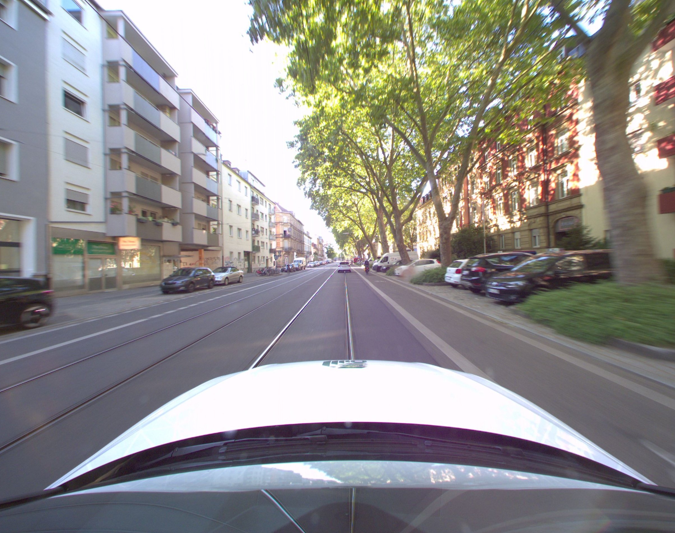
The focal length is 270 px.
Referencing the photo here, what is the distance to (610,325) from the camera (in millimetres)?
4663

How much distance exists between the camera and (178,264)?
24807 mm

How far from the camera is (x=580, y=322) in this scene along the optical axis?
5126 mm

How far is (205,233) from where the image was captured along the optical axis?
88.3 ft

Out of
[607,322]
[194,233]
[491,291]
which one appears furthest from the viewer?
[194,233]

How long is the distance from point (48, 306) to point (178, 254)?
17.8 metres

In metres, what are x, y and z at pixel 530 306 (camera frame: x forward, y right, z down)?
(6.58, 4.72, 0.94)

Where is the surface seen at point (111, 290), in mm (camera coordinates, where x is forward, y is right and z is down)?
(17741, -14558, 1533)

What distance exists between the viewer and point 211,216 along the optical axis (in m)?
28.1

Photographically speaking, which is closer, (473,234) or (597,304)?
(597,304)

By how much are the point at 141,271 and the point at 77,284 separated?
16.1 feet

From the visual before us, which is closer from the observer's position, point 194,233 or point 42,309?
point 42,309

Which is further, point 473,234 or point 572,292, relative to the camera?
point 473,234

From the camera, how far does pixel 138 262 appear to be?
2019cm

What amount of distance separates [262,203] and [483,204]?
1513 inches

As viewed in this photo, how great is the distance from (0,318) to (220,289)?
1089cm

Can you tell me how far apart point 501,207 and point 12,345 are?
34.5 m

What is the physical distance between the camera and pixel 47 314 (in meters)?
8.23

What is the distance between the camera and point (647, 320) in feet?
15.1

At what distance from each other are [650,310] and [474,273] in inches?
229

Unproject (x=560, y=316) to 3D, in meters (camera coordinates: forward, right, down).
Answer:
(5.58, 4.62, 1.02)

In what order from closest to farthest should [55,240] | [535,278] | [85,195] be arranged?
[535,278] < [55,240] < [85,195]

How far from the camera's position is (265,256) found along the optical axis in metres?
52.3
